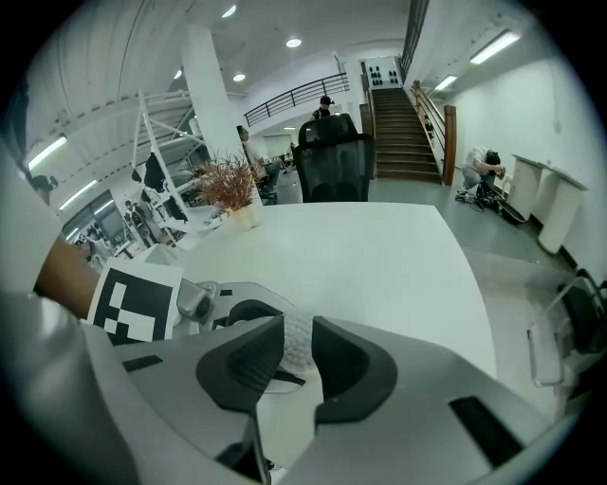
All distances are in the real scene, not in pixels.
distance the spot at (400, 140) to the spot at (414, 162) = 0.71 m.
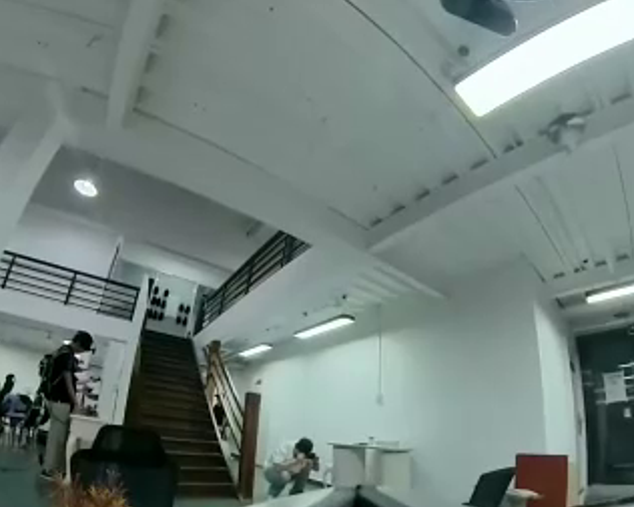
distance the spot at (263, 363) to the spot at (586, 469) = 6.17 m.
